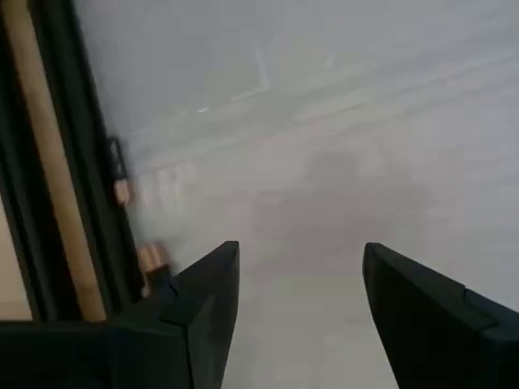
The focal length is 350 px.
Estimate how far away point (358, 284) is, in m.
0.213
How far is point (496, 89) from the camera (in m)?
0.192
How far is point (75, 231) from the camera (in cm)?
24.5
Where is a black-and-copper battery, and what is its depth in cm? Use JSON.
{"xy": [118, 168], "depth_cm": 22.8}
